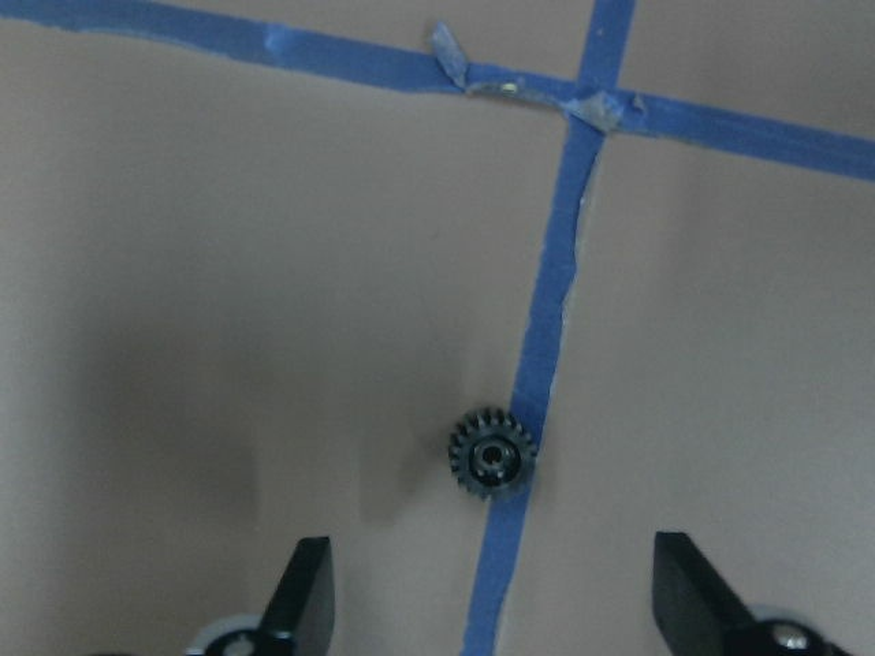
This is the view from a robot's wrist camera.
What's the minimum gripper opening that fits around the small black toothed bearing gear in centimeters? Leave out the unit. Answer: 2.3
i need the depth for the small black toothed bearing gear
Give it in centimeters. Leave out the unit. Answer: 16.8
